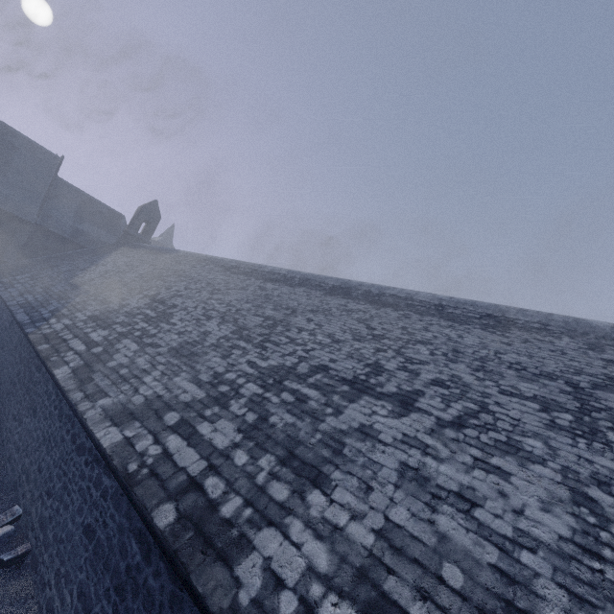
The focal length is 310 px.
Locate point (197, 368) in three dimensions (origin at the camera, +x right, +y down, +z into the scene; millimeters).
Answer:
(-2622, 1477, 7328)

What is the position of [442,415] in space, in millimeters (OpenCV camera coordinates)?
(2313, 1855, 5230)

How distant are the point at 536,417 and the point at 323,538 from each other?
3.93 meters

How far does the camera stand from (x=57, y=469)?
20.4ft

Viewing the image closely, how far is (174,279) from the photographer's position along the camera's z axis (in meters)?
14.7

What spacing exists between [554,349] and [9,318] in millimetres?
19114

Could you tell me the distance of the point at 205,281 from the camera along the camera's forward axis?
14.1m

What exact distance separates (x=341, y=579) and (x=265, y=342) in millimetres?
5591

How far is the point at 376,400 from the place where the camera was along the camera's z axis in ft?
18.8

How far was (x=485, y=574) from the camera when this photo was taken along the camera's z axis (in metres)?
3.17

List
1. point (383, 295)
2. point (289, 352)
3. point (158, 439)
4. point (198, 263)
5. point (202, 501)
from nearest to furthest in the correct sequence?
point (202, 501), point (158, 439), point (289, 352), point (383, 295), point (198, 263)

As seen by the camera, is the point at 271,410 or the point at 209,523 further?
the point at 271,410

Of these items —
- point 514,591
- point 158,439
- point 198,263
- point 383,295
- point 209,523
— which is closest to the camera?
point 514,591

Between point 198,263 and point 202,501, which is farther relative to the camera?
point 198,263

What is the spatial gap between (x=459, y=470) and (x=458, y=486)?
259mm

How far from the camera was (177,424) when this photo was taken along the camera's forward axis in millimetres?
5605

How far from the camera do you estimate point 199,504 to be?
417cm

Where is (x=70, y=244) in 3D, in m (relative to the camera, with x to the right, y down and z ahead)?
(-19.21, -5.10, 24.94)

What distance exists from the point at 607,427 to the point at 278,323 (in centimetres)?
735

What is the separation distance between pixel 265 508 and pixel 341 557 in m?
1.11

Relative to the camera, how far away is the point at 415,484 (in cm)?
412

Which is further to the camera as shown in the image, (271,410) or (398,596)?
(271,410)

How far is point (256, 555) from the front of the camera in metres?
3.54
